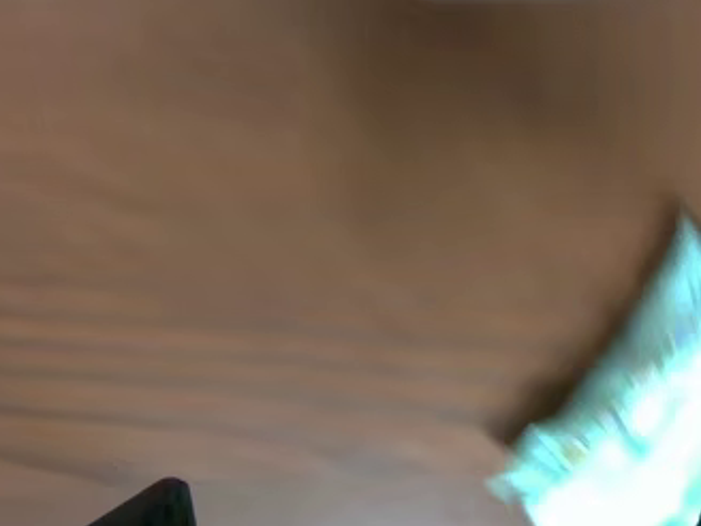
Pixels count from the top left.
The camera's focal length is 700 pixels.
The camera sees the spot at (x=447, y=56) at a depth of 25.9 cm.
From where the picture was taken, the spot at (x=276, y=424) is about 25.4 cm away.
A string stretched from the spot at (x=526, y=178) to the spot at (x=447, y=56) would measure 5.4 cm.
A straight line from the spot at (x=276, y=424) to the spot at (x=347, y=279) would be 5.8 cm long.
